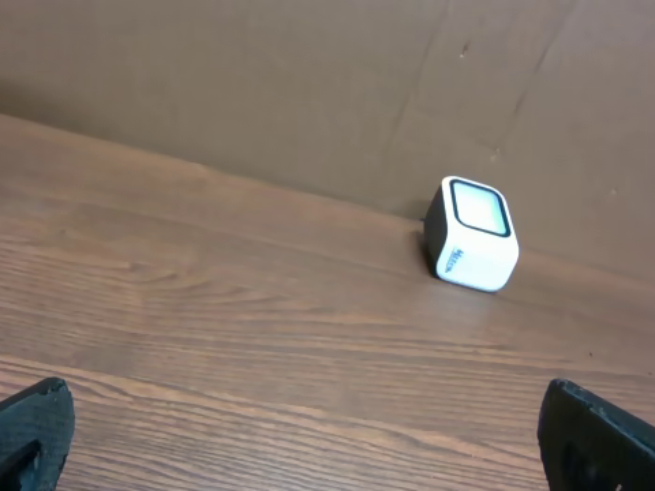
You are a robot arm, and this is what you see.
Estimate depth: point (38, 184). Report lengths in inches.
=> Approx. 17.0 in.
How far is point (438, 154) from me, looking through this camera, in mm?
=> Approx. 627 mm.
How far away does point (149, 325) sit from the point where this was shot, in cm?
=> Approx. 32.4 cm.
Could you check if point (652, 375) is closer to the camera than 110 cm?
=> Yep.
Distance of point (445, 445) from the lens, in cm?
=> Approx. 32.1 cm.
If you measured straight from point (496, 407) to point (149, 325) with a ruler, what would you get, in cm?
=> Approx. 28.6 cm.
